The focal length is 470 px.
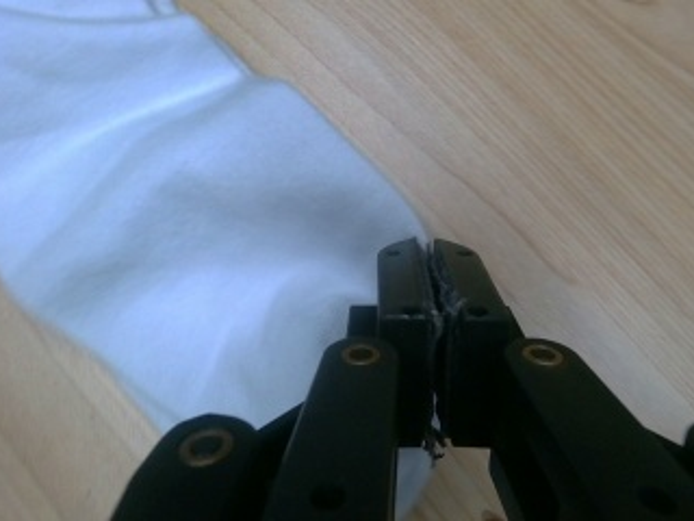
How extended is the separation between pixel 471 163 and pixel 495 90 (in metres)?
0.027

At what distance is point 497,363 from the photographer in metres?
0.074

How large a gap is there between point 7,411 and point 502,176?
14.7 cm

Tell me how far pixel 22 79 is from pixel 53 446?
3.95 inches

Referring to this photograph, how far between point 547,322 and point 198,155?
104 mm

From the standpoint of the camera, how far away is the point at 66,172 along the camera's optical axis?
131mm

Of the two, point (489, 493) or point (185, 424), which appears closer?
point (185, 424)

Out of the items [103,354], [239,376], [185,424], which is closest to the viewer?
[185,424]

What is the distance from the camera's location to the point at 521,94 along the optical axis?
14.6 centimetres

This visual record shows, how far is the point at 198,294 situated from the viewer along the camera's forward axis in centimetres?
11.1

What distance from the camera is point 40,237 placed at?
13.2 cm

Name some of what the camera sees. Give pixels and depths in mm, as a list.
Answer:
- sock (155, 229): 112 mm

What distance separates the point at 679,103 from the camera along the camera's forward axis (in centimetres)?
14.7

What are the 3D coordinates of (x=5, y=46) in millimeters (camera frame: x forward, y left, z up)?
(138, 96, 60)

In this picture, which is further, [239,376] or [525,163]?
[525,163]

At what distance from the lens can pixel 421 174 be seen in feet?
0.456

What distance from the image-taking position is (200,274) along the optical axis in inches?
4.41

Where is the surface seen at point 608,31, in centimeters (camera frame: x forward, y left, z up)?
(15.2, -8.8, 7.7)
